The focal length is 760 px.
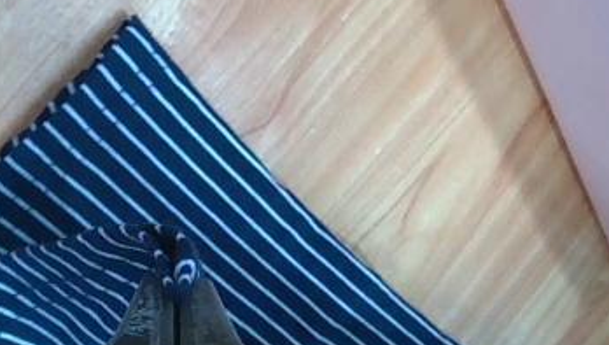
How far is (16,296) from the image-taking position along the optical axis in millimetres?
184

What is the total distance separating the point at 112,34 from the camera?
0.631 feet

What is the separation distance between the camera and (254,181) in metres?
0.224

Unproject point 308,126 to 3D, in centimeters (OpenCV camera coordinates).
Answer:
(0.0, -1.4, 23.4)

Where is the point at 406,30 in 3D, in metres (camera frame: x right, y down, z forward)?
(0.031, -0.044, 0.246)

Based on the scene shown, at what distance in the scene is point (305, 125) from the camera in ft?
0.764

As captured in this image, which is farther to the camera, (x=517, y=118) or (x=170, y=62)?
(x=517, y=118)

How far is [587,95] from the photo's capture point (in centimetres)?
26.1

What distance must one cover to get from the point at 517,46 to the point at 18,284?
184 millimetres

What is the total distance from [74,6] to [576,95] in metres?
0.167

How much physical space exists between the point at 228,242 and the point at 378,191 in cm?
5.8

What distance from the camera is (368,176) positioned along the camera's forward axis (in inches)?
9.91

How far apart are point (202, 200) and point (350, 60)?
6.3cm

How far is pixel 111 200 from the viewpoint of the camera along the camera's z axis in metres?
0.201

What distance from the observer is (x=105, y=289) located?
0.197 meters

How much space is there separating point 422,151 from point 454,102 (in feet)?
0.064

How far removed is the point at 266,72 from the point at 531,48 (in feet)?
0.317

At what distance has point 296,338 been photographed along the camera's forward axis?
0.249 meters

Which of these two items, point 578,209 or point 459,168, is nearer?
point 459,168

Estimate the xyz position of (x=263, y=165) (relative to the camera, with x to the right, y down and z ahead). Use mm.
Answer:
(-13, -2, 226)

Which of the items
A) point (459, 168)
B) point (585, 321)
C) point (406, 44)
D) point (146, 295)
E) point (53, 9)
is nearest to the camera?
point (146, 295)

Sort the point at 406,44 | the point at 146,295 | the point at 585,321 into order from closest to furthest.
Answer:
1. the point at 146,295
2. the point at 406,44
3. the point at 585,321

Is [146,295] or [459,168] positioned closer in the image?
[146,295]
